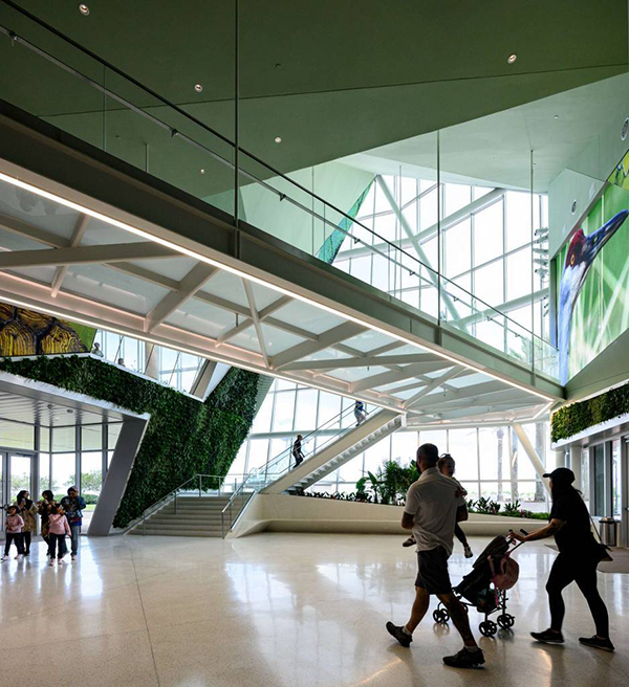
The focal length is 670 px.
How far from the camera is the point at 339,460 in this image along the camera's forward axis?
26.6 m

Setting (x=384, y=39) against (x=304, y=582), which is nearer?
(x=384, y=39)

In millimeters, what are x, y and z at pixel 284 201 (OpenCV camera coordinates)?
(-473, -2247, 10570)

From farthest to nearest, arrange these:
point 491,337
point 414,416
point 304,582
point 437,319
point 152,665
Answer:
point 414,416
point 491,337
point 437,319
point 304,582
point 152,665

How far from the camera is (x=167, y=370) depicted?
24047 millimetres

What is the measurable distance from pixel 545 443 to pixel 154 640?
84.5ft

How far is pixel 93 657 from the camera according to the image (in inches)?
240

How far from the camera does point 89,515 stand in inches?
886

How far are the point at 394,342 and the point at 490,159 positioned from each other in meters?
9.33

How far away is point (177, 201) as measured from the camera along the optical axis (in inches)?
289

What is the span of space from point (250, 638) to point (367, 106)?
7.81m

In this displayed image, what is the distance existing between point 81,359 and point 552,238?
55.0 ft

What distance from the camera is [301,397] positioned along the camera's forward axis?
37188 millimetres

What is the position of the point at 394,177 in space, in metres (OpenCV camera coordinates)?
(4.10, -8.50, 34.19)

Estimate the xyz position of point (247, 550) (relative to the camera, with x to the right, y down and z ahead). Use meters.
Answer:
(-1.64, 5.09, 16.42)

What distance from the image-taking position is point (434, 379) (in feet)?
62.7

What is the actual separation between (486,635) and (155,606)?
13.9ft

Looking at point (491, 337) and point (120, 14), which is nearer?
point (120, 14)

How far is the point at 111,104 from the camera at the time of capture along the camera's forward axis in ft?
25.1

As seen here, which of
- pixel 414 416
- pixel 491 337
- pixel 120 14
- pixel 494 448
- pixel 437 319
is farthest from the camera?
pixel 494 448

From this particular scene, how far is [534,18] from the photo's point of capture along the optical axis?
8.35 metres

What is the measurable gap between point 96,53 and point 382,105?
431 centimetres
